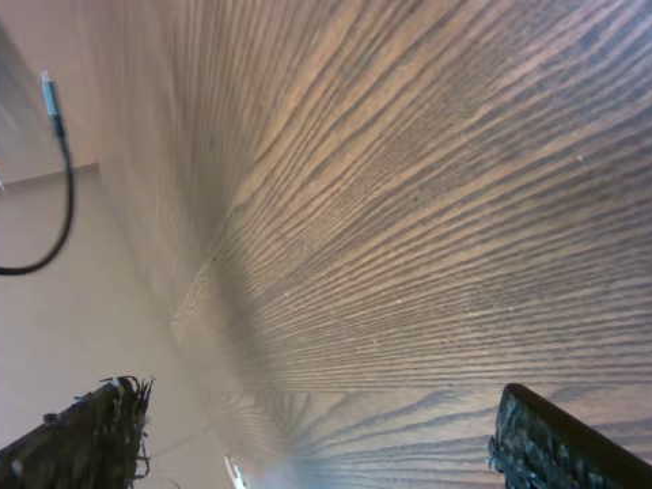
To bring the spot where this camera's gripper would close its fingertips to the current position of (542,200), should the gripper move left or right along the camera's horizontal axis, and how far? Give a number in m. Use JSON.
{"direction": "right", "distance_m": 0.065}

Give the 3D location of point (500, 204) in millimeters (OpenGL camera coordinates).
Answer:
(57, 13, -143)

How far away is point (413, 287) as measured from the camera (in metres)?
0.197

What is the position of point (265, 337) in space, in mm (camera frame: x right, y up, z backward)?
(-56, -86, -409)

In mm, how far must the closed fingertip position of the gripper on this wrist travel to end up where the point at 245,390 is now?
512

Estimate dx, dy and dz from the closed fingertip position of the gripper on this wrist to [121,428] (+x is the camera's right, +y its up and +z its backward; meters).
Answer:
(-0.038, 0.000, 0.014)

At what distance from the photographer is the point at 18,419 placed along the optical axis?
0.794 meters

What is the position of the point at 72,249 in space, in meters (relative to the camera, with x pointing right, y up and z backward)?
(-0.531, -0.010, -0.919)

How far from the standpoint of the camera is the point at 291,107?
0.738 ft

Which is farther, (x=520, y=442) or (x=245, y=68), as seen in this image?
(x=245, y=68)

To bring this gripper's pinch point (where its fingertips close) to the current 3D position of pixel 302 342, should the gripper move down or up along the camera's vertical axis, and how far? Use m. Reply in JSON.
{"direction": "down", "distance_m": 0.041}

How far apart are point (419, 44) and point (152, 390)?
0.928 m

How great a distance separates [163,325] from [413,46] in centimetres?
92.0

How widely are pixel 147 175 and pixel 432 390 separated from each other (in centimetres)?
48.7

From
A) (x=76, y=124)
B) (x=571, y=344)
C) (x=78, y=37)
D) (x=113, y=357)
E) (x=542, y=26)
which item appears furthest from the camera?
(x=113, y=357)

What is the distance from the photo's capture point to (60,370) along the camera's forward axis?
84.5 cm

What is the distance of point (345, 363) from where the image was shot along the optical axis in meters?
0.285

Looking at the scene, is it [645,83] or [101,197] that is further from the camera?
[101,197]

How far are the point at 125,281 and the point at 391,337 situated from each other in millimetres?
861

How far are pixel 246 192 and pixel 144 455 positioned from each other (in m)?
0.771

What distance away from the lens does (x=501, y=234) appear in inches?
5.80

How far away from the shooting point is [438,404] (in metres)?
0.216

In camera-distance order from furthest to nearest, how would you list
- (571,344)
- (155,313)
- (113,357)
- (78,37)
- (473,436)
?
(155,313)
(113,357)
(78,37)
(473,436)
(571,344)

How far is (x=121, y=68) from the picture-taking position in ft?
1.553

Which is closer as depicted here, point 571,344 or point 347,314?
point 571,344

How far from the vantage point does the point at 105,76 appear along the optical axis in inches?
22.16

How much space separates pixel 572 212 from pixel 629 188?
1.7 centimetres
